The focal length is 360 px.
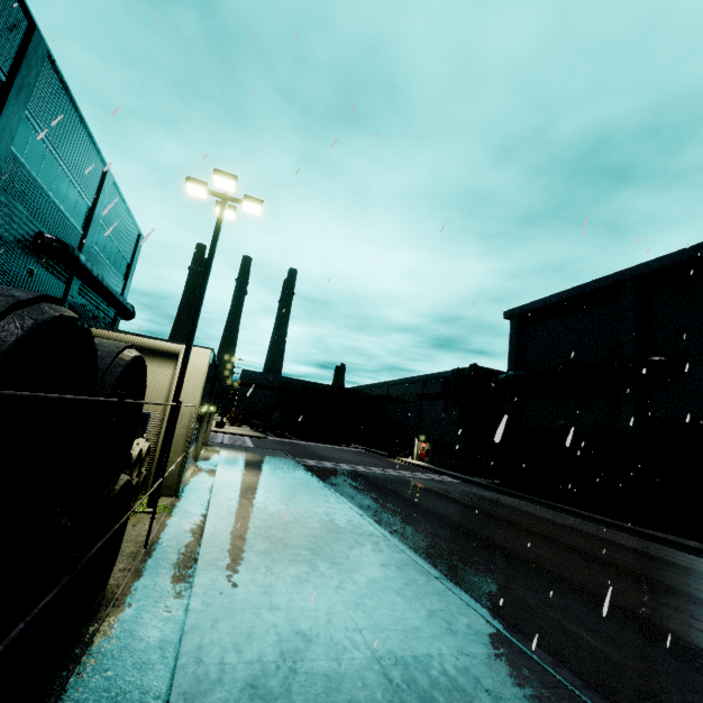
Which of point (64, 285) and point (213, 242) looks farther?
point (64, 285)

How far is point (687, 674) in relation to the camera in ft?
20.1

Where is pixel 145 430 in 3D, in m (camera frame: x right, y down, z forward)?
(-6.92, 2.67, 12.04)

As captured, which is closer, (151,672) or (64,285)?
(151,672)

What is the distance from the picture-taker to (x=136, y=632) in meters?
4.85

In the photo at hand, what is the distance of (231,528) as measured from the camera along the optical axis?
9.18m

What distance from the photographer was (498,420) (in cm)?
3680

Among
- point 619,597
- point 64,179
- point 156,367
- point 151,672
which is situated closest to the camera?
point 151,672

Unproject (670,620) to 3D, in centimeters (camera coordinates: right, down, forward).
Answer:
(737, 621, 829)

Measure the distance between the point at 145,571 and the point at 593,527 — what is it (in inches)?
833

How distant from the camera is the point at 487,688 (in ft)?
15.0

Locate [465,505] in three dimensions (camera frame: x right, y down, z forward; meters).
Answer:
(6.15, 8.34, 19.36)

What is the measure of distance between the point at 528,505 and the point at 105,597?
2377 cm

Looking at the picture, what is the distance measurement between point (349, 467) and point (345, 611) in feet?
77.1

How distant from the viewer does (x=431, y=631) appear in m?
5.72

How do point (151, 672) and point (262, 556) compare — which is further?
point (262, 556)

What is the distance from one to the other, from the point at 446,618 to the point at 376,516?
803 cm

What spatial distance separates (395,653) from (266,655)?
1.80 m

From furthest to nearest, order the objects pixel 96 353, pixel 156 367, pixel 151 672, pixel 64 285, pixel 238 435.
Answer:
pixel 238 435
pixel 64 285
pixel 156 367
pixel 151 672
pixel 96 353

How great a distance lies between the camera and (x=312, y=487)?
1636cm

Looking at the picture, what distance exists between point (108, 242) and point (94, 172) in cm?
491

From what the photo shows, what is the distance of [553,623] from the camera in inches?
284

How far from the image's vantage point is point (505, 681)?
478cm
